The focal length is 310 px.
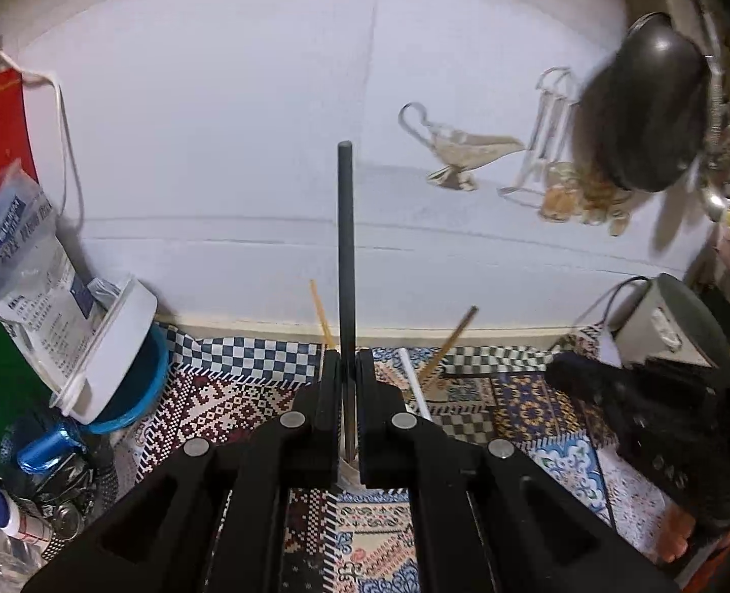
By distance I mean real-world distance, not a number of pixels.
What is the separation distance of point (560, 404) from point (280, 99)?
1.792ft

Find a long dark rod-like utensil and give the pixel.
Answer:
[345,238]

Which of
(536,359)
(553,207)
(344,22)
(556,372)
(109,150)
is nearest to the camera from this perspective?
(556,372)

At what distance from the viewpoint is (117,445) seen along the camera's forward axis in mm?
246

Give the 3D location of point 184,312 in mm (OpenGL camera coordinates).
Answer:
(-251, -25, -382)

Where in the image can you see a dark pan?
(649, 107)

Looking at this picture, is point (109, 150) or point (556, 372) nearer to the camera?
point (556, 372)

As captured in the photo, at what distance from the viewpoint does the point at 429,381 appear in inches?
16.39

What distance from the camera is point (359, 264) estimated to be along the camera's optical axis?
350mm

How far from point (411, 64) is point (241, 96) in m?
0.149

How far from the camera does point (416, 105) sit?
23.3cm

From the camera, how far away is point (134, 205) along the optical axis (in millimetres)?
266

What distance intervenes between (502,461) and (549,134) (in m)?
0.318

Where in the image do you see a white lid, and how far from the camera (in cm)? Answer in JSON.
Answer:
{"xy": [116, 360], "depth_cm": 21.0}

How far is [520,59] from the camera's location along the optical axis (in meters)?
0.196

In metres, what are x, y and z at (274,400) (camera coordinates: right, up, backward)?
(-0.113, -0.132, -0.365)

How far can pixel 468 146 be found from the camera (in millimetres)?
262

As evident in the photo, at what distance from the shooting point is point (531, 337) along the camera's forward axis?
45.6 centimetres

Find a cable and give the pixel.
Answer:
[613,297]

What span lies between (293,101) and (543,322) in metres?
0.476

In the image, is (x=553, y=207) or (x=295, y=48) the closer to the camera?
(x=295, y=48)
